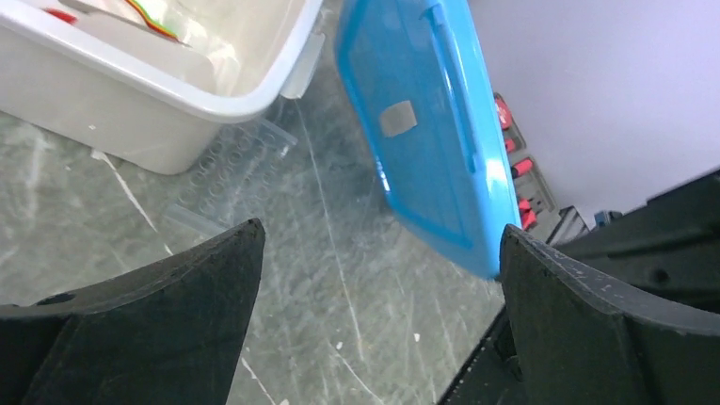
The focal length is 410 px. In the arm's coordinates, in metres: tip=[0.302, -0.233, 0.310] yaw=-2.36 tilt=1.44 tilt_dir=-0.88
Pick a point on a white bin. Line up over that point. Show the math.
White bin: pixel (78, 89)
Going straight down, the gripper lands at: (199, 334)
Error right in the picture ≈ -0.134 m
Error up in the picture ≈ 0.126 m
Picture right, in the arm's axes = (cos(yaw), sin(yaw)) = (cos(-2.36), sin(-2.36)) = (-0.710, -0.704)
Picture up, in the arm's axes = (-sin(yaw), cos(yaw)) = (0.704, -0.710)
Move = error right × picture right + error up × picture up = -0.134 × (-0.710, -0.704) + 0.126 × (0.704, -0.710) = (0.184, 0.005) m
Target = tip + move = (0.302, -0.233) + (0.184, 0.005) = (0.486, -0.228) m
Length of the move = √(0.184² + 0.005²) = 0.184 m
Already lined up (within 0.02 m)? 0.184 ≥ 0.02, so no
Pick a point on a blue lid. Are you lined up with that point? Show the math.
Blue lid: pixel (456, 211)
Going straight down, the gripper lands at: (199, 334)
Error right in the picture ≈ 0.086 m
Error up in the picture ≈ 0.051 m
Picture right, in the arm's axes = (cos(yaw), sin(yaw)) = (cos(-2.36), sin(-2.36)) = (-0.710, -0.704)
Picture up, in the arm's axes = (-sin(yaw), cos(yaw)) = (0.704, -0.710)
Move = error right × picture right + error up × picture up = 0.086 × (-0.710, -0.704) + 0.051 × (0.704, -0.710) = (-0.025, -0.097) m
Target = tip + move = (0.302, -0.233) + (-0.025, -0.097) = (0.277, -0.330) m
Length of the move = √((-0.025)² + (-0.097)²) = 0.100 m
Lined up (within 0.02 m)? 0.100 ≥ 0.02, so no
